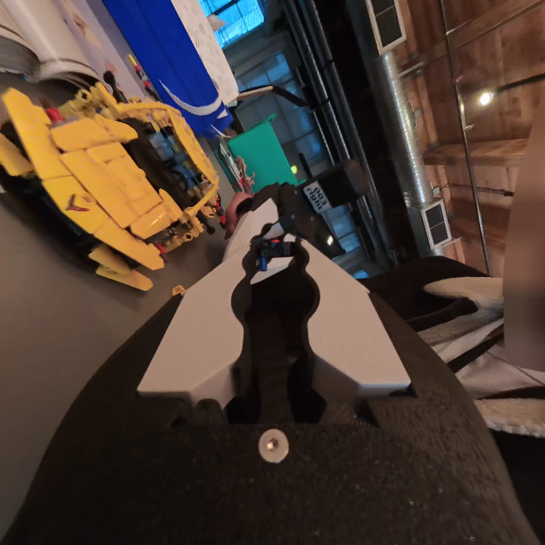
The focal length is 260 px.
what is distance of the surface at x=182, y=4 to the camera
=> Around 510 millimeters
Compared with the surface at x=448, y=106, is the surface at x=422, y=240 closer to the camera?
=> Nope
Given the surface at x=138, y=344 and the surface at x=212, y=525, return the one farther from the camera.
=> The surface at x=138, y=344
Under 50 millimeters from the camera, the surface at x=333, y=323?
=> Nope
Work out how far the surface at x=493, y=219 is from the camera's viewpoint.
=> Around 3578 millimeters
